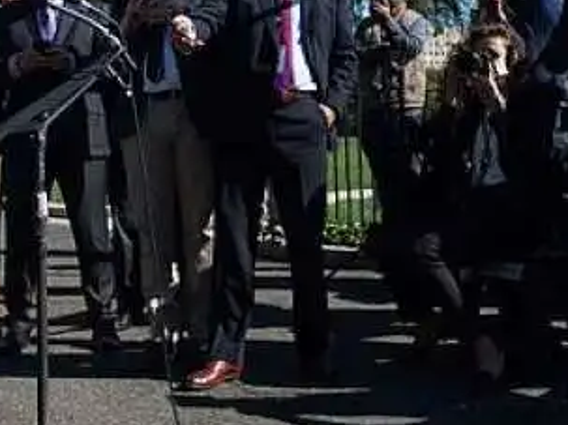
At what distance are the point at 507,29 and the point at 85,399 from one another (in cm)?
262

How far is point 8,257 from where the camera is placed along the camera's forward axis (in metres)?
7.18

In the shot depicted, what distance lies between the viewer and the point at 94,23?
4.34 metres

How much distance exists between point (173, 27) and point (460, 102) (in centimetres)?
149

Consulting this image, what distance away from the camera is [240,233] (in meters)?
6.24

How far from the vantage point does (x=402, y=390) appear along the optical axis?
604 centimetres

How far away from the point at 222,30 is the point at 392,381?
173 cm

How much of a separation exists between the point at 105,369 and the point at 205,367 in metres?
0.72

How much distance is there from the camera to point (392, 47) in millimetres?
8495

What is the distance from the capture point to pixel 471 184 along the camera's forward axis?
6.48 meters

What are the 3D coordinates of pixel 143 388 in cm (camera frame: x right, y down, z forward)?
(-61, 76, 616)

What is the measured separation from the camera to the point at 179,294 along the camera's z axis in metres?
6.85

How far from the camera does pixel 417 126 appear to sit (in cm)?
702

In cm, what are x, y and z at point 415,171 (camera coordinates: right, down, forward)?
(65, -20, 689)

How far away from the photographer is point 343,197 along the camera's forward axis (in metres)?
13.6

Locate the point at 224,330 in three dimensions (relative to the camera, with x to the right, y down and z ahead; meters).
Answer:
(-0.26, 0.52, 6.21)

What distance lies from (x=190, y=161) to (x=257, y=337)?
1236mm

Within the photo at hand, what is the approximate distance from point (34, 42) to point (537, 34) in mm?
2694
